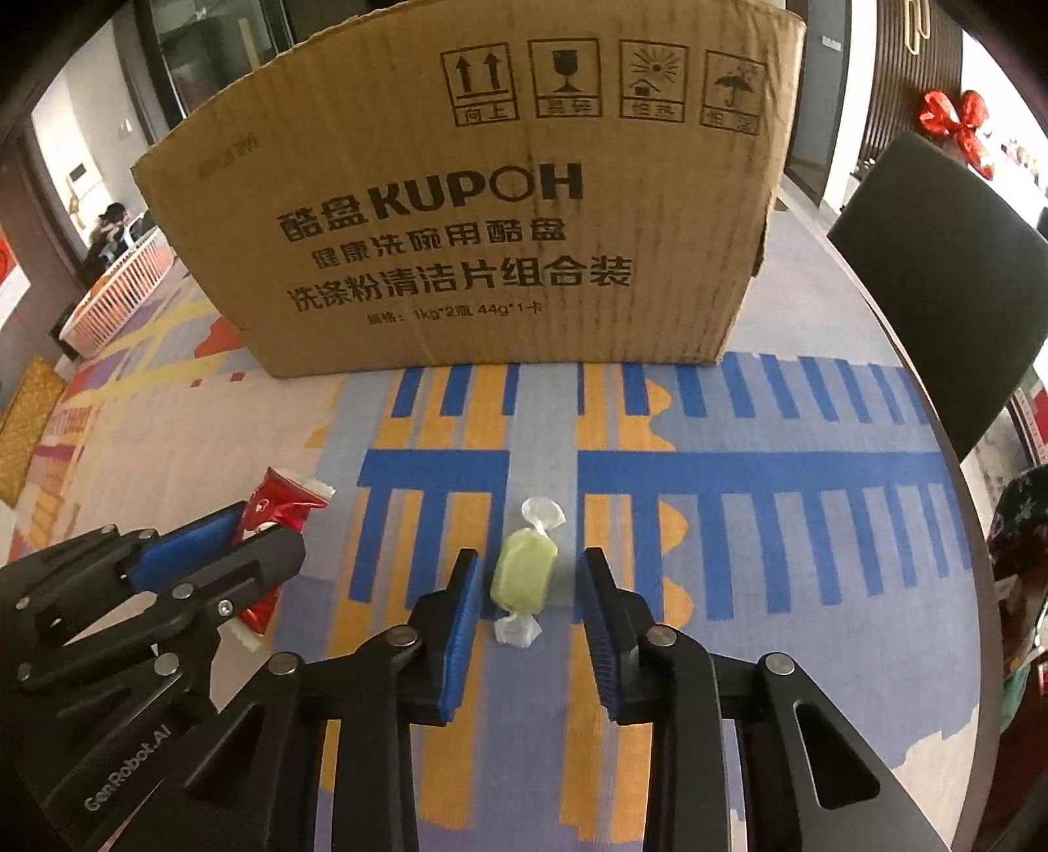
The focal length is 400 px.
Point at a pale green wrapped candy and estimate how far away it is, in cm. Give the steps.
Pixel: (524, 577)
Endpoints: (496, 564), (551, 577)
Apparent size = sqrt((551 - 496)^2 + (577 - 564)^2) = 57 px
Real size ≈ 1.7 cm
Distance from the camera = focal length * real size / apparent size = 400 * 1.7 / 57 = 11.9 cm
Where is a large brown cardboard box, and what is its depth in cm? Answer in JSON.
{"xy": [498, 197], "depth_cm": 10.1}
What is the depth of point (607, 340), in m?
0.155
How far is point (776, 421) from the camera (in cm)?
14.7
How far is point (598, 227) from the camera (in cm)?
10.9
